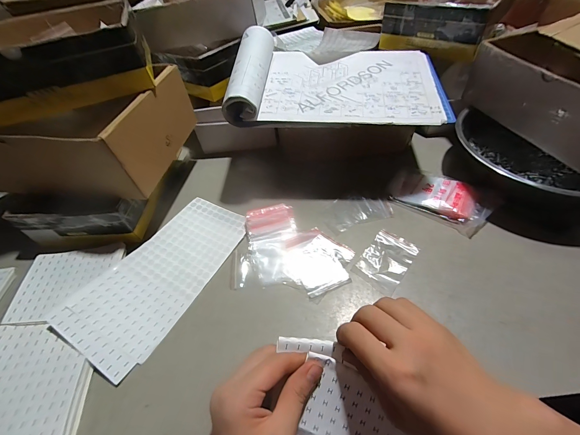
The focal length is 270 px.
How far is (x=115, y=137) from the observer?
0.325 metres

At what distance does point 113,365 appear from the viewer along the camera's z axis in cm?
30.7

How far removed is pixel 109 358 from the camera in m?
0.310

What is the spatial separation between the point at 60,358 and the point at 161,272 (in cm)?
13.9

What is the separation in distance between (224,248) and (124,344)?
167 mm

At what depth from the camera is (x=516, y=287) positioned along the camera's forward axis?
34.0 centimetres

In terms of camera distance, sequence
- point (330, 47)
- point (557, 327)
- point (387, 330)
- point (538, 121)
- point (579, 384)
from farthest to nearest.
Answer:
point (330, 47), point (538, 121), point (557, 327), point (579, 384), point (387, 330)

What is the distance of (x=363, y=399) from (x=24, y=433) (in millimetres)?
334

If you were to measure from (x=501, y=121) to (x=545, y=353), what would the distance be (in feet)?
1.137

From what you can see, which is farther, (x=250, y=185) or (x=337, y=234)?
(x=250, y=185)

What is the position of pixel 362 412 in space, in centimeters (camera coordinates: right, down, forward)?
(6.6, 17.7, 24.3)

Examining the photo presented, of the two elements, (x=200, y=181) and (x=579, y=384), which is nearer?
(x=579, y=384)

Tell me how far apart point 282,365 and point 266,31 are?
1.766 ft

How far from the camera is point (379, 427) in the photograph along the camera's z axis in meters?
0.240

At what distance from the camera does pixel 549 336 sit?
30.0cm

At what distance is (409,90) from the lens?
1.392 ft

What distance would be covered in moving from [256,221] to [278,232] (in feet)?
0.123

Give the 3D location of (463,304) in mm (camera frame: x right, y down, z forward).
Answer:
(209, 105, 325)

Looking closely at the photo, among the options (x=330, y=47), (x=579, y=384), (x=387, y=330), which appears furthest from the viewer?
(x=330, y=47)

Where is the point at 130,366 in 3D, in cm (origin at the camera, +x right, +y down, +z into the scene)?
(-18.3, 17.1, 30.8)

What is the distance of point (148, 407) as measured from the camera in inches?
11.37

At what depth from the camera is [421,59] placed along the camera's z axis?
0.479 m
